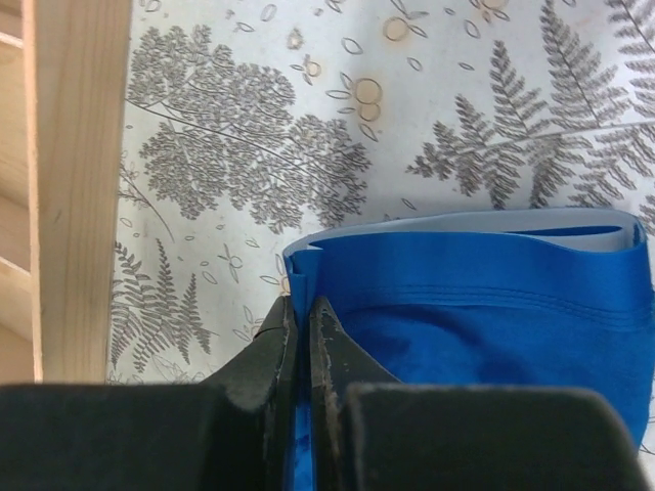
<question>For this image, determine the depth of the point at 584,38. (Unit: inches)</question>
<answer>Approx. 5.7 in</answer>
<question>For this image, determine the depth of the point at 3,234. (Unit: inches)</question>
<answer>Approx. 9.2 in</answer>
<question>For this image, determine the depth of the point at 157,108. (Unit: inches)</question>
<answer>Approx. 8.4 in</answer>
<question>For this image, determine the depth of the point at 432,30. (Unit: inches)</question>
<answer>Approx. 6.3 in</answer>
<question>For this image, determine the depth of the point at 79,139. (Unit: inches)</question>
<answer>Approx. 7.9 in</answer>
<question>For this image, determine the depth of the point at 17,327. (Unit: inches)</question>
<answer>Approx. 12.2 in</answer>
